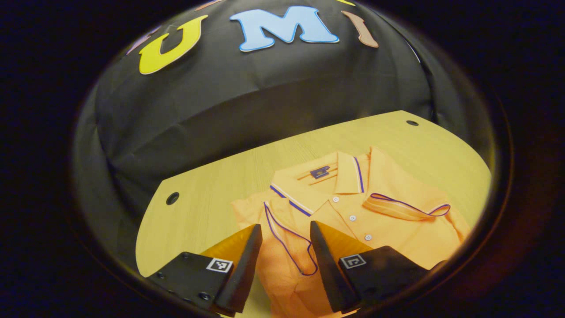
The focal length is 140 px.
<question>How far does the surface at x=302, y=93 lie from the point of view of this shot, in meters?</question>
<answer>0.391 meters</answer>
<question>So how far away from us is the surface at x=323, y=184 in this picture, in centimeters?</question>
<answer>22.8 centimeters</answer>
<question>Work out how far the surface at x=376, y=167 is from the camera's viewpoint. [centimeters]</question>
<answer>20.8 centimeters</answer>
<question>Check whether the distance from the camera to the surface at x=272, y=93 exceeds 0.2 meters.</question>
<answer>yes</answer>
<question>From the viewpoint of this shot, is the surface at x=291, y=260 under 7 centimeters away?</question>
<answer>no</answer>
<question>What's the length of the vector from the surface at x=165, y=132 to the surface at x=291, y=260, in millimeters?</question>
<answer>550 millimeters</answer>
